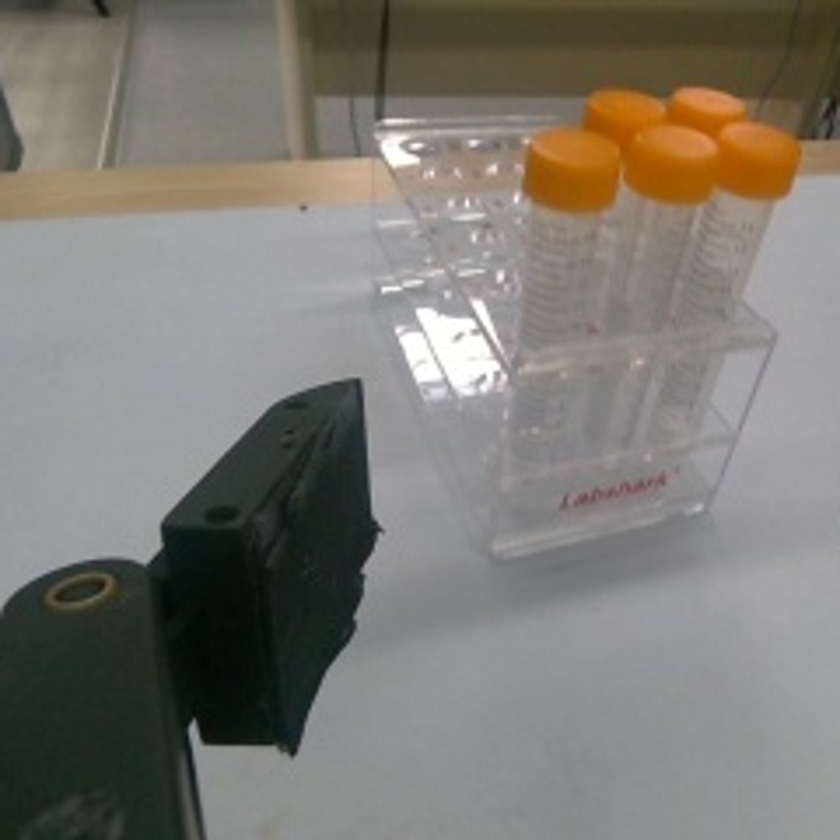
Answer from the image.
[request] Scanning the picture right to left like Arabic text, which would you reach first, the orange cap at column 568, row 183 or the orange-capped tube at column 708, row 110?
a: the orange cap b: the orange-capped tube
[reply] b
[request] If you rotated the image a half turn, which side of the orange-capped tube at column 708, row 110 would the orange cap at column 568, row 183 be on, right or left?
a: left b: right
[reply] b
